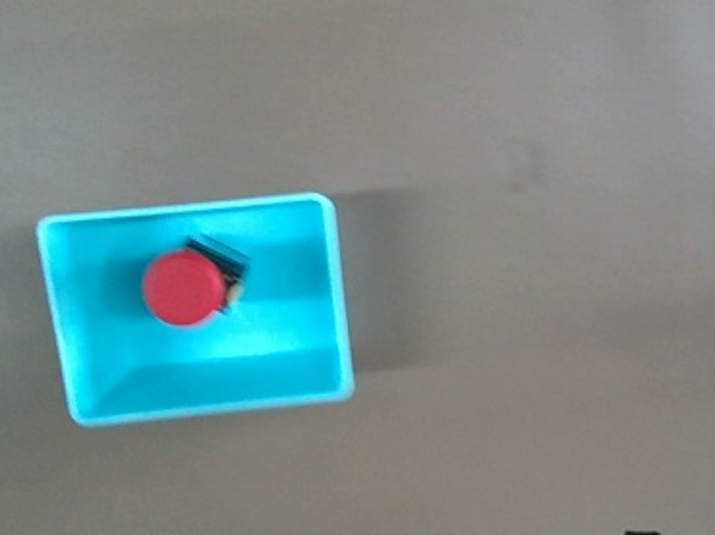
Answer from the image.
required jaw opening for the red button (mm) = 38
